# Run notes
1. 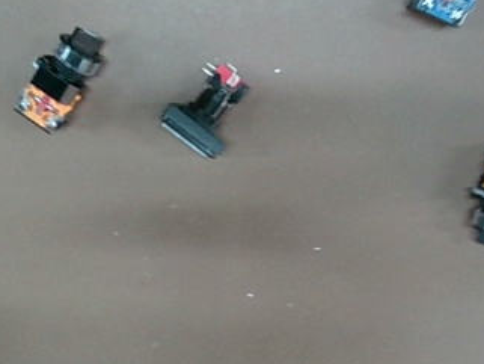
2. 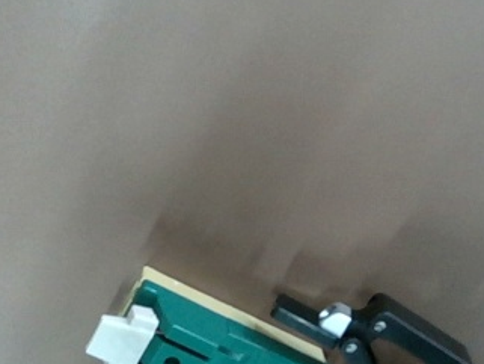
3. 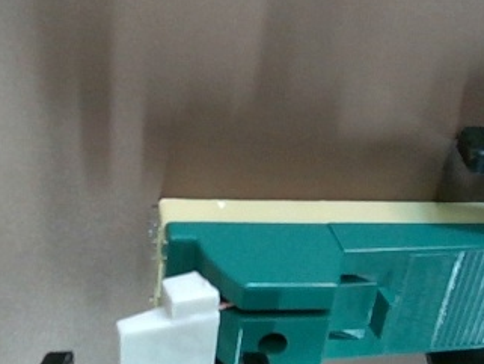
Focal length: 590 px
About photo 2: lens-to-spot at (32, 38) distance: 29 cm
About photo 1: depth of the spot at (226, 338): 50 cm
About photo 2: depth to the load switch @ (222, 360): 32 cm
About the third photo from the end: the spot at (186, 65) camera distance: 44 cm
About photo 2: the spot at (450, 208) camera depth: 34 cm
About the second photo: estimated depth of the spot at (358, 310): 35 cm
